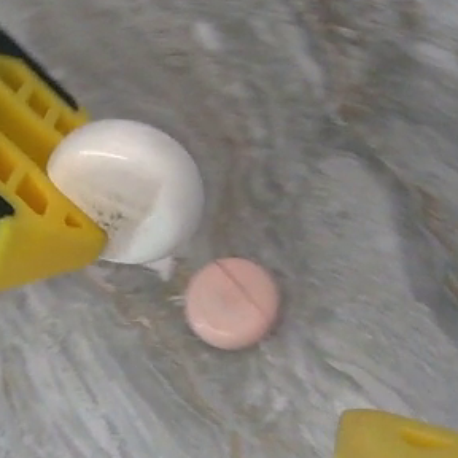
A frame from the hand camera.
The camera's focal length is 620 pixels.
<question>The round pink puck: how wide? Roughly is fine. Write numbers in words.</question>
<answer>two inches</answer>
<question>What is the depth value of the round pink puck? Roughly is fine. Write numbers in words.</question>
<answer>thirteen inches</answer>
